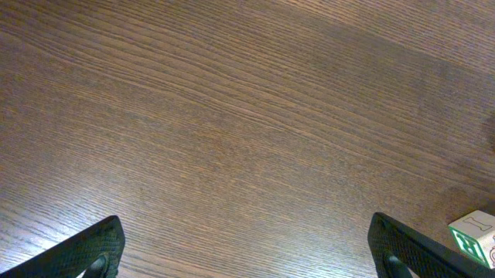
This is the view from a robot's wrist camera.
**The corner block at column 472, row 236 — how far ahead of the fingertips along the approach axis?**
0.081 m

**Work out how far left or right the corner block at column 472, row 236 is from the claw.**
0.188 m to the right

